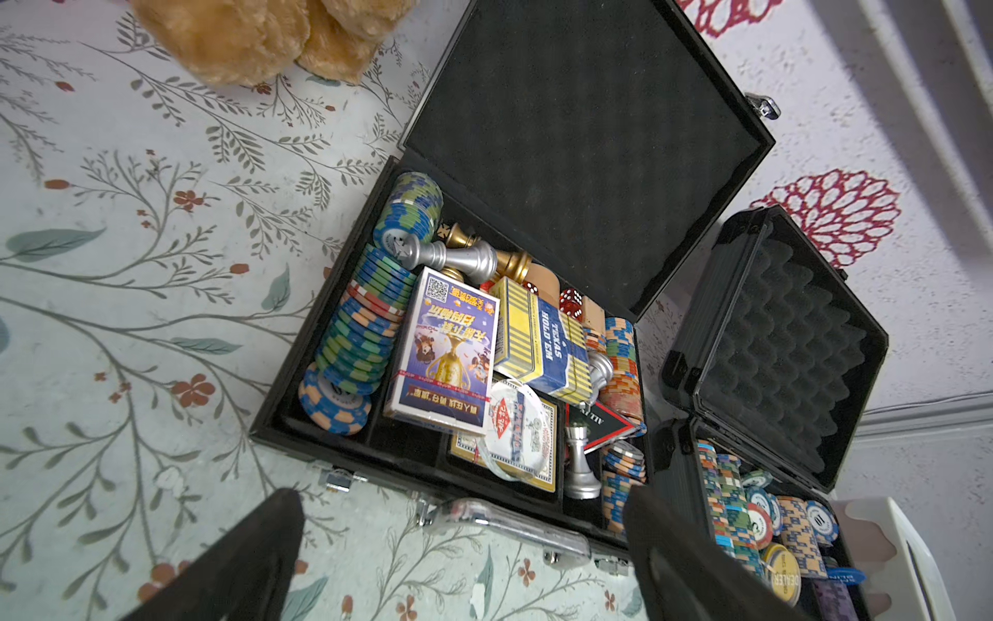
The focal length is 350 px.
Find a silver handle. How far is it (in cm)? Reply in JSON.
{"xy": [467, 512], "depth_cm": 16.8}
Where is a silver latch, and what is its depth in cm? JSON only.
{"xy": [763, 104], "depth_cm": 32.2}
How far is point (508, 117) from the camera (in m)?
0.272
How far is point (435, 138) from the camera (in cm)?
26.5
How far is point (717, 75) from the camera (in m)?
0.289
